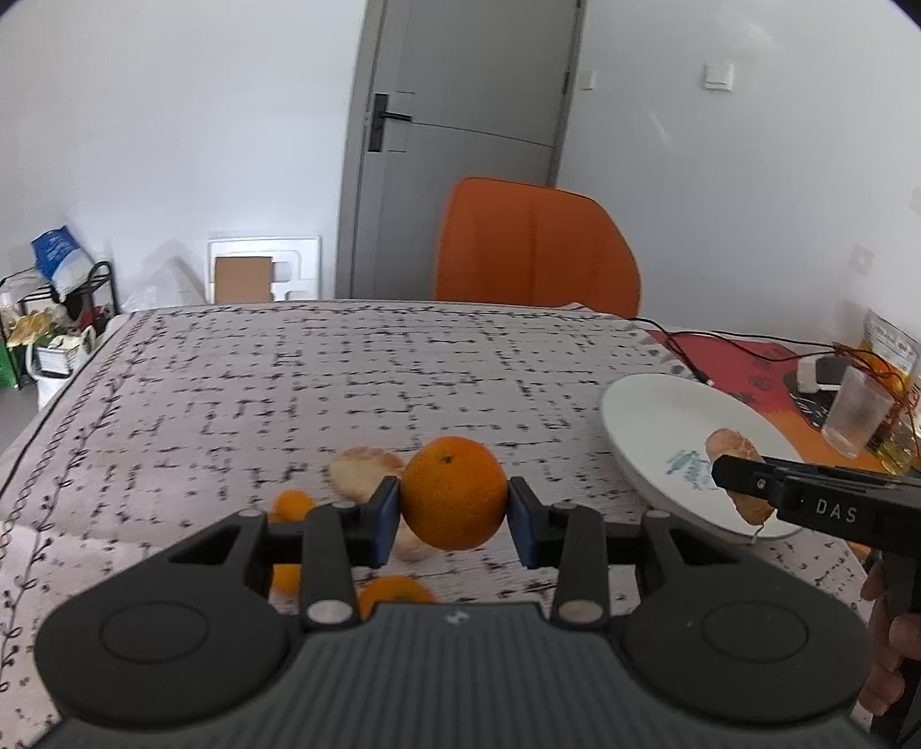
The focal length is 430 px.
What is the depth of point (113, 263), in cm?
132.9
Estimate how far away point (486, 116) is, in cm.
147.9
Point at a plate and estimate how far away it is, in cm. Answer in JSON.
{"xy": [660, 419], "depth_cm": 36.0}
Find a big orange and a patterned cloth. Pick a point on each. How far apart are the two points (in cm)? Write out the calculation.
Big orange: pixel (452, 484), depth ≈ 13.4 cm
Patterned cloth: pixel (202, 412), depth ≈ 29.3 cm
Offset in the image plane ≈ 19.8 cm
Depth offset = 29.3 - 13.4 = 15.9 cm
Straight-line distance = sqrt(offset in the image plane^2 + depth offset^2) = sqrt(19.8^2 + 15.9^2) = 25.4 cm
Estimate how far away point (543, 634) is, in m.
0.054
